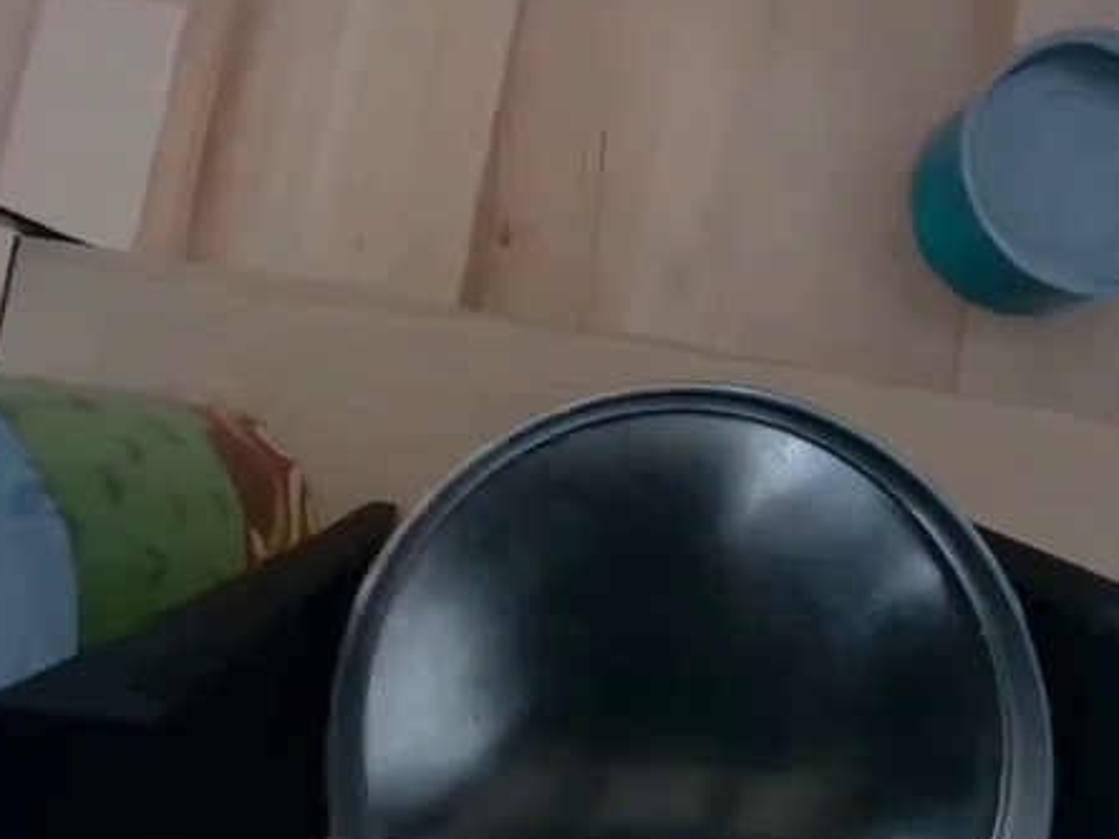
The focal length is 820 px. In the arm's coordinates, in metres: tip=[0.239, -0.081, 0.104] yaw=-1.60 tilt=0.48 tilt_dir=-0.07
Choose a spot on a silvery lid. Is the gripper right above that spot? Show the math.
Silvery lid: pixel (694, 618)
Where the gripper would land: (671, 553)
Offset right in the picture ≈ 0.000 m
Offset up in the picture ≈ -0.005 m
Picture right, in the arm's axes = (cos(yaw), sin(yaw)) = (cos(-1.60), sin(-1.60)) = (-0.029, -1.000)
Picture up, in the arm's axes = (-sin(yaw), cos(yaw)) = (1.000, -0.029)
Move = offset right × picture right + offset up × picture up = 0.000 × (-0.029, -1.000) + (-0.005) × (1.000, -0.029) = (-0.005, 0.000) m
Target = tip + move = (0.239, -0.081) + (-0.005, 0.000) = (0.234, -0.081) m
Distance to move = √((-0.005)² + 0.000²) = 0.005 m
Lined up (within 0.02 m)? 0.005 < 0.02, so yes
